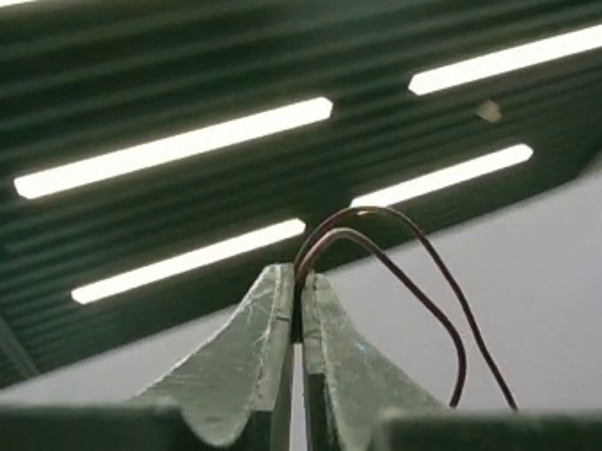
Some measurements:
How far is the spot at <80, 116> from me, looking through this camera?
About 2.14 m
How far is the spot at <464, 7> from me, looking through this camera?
About 2.48 m
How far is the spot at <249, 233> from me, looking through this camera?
About 3.21 m
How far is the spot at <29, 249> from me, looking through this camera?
About 2.60 m
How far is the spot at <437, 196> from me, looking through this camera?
About 3.76 m
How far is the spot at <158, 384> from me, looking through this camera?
About 0.09 m
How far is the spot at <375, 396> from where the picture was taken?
About 0.08 m
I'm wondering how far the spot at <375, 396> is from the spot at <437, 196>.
About 3.76 m
